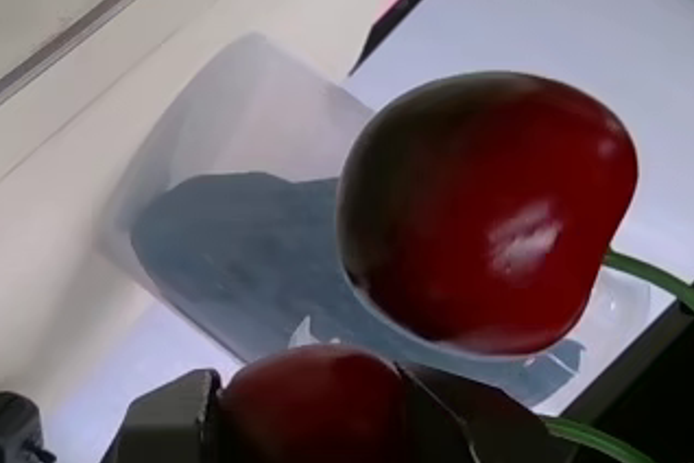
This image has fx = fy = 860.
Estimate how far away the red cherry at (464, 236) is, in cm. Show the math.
True size: about 3.0 cm
Edge pixels: (421, 337), (534, 76)
Size in the image = sqrt((534 - 421)^2 + (337 - 76)^2) = 284 px
Distance from the camera = focal length * true size / size in the image = 860 * 3.0 / 284 = 9.1 cm
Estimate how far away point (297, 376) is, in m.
0.094
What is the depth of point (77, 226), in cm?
43.2
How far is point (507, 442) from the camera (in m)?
0.076
